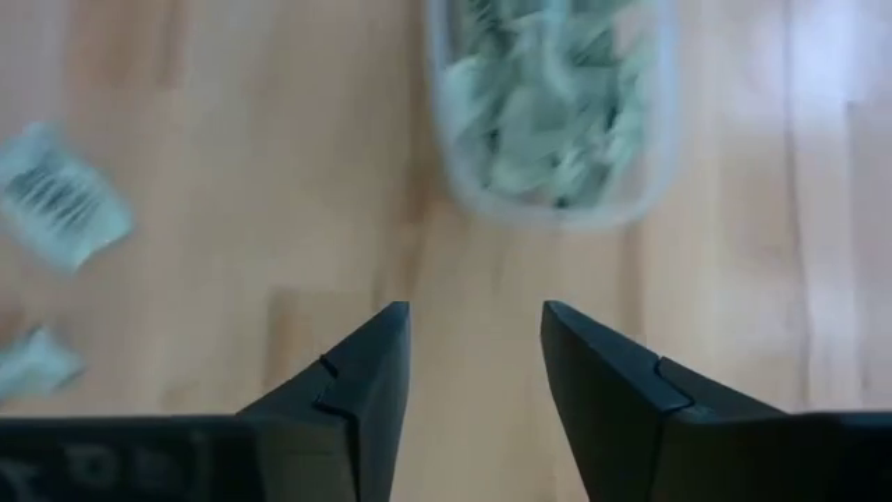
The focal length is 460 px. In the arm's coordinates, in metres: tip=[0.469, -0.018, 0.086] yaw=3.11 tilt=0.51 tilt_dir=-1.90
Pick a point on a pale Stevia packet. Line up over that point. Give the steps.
Pale Stevia packet: pixel (63, 208)
Going straight down, the gripper lands at: (432, 318)
Error right in the image ≈ -0.144 m
Error up in the image ≈ 0.042 m
Image right, in the arm's axes = (cos(yaw), sin(yaw)) = (cos(3.11), sin(3.11)) = (-1.000, 0.032)
Image up, in the arm's axes = (-sin(yaw), cos(yaw)) = (-0.032, -1.000)
Move = error right × image right + error up × image up = -0.144 × (-1.000, 0.032) + 0.042 × (-0.032, -1.000) = (0.143, -0.047) m
New position = tip + move = (0.469, -0.018) + (0.143, -0.047) = (0.612, -0.065) m
Length of the move = √(0.143² + (-0.047)²) = 0.151 m
Lined up before moving (within 0.02 m)? 0.151 ≥ 0.02, so no
